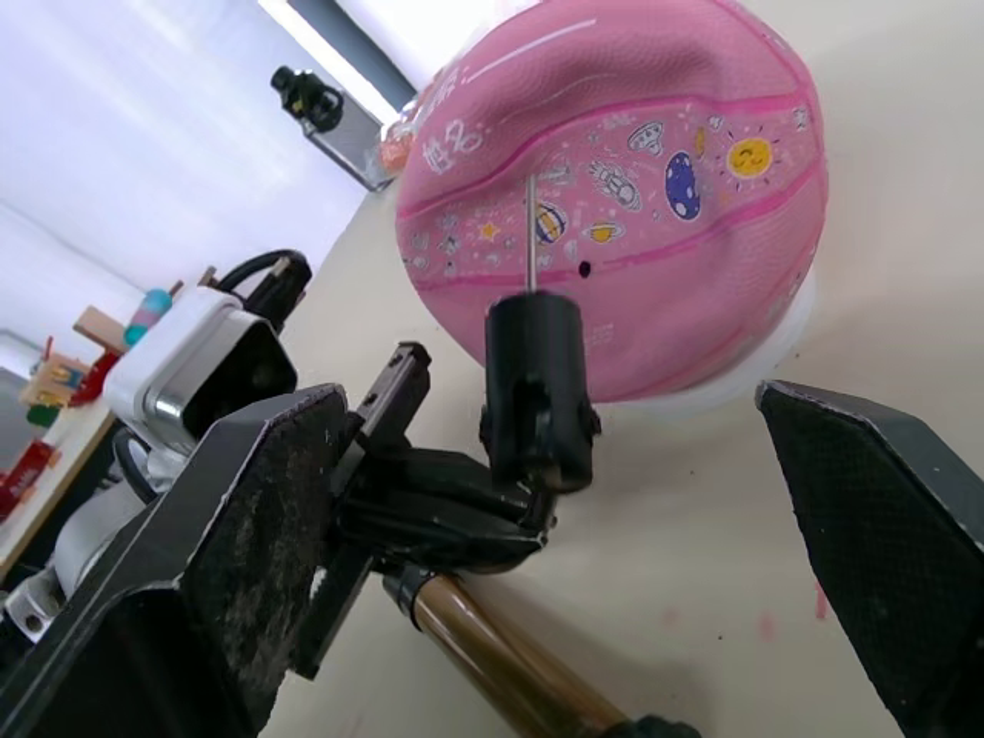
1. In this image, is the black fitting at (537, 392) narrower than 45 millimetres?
yes
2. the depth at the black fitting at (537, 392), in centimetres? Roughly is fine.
11
